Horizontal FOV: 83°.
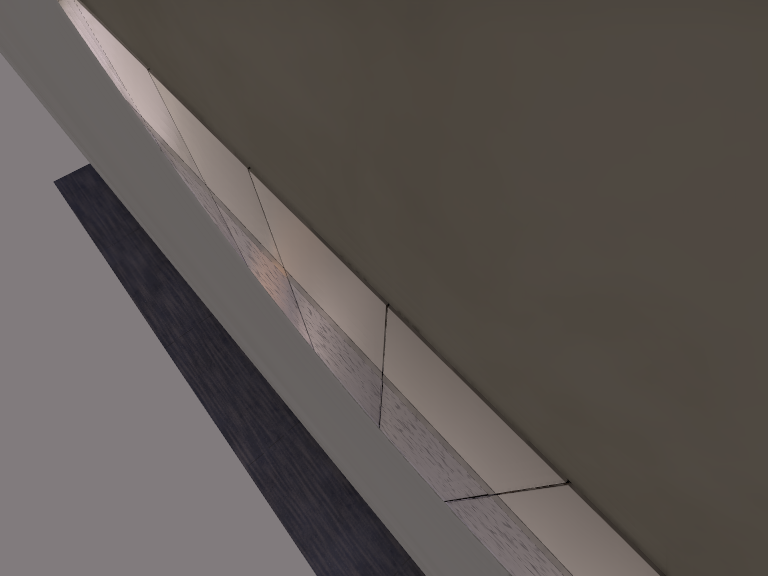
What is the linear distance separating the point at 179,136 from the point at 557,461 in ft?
3.377

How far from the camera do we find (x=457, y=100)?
11.14 inches

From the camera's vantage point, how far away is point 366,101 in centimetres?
36.2

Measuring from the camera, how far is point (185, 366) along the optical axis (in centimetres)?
174.2

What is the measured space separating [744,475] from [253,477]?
155.3cm

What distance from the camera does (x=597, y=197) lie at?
0.810ft

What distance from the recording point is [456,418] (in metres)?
0.725

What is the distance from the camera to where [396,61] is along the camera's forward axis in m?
0.304

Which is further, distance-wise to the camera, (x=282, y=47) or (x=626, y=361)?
(x=282, y=47)

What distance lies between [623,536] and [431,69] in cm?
54.6

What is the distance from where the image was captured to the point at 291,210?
713 millimetres

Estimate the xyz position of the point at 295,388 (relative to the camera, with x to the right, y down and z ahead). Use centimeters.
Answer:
(-1.3, 1.4, 6.2)

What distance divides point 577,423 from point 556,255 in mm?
213

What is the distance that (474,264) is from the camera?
392 mm

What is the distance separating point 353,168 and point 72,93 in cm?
43.5

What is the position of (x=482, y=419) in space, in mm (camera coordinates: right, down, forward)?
(141, 189, 626)

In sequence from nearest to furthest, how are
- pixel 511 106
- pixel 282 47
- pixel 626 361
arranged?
pixel 511 106
pixel 626 361
pixel 282 47

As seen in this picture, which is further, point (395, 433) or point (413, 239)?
point (395, 433)

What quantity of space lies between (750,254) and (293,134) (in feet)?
1.493

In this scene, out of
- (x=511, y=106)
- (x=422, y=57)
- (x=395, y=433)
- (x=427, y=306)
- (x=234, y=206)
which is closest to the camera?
(x=511, y=106)

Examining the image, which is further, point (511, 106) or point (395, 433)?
point (395, 433)

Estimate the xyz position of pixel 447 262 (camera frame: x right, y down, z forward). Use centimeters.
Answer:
(6.2, -2.5, 42.7)

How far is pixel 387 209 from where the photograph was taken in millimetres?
455
